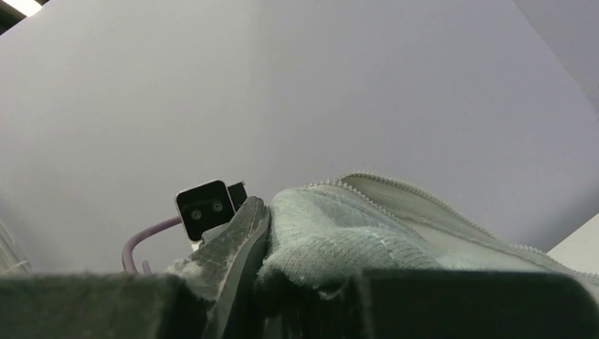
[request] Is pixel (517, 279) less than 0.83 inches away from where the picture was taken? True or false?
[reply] false
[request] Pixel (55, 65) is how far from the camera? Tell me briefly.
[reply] About 27.9 inches.
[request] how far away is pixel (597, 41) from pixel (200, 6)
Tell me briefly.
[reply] Close to 26.9 inches.
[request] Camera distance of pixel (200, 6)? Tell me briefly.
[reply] It's 28.2 inches away.
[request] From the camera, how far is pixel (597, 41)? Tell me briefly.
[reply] Its depth is about 26.1 inches.
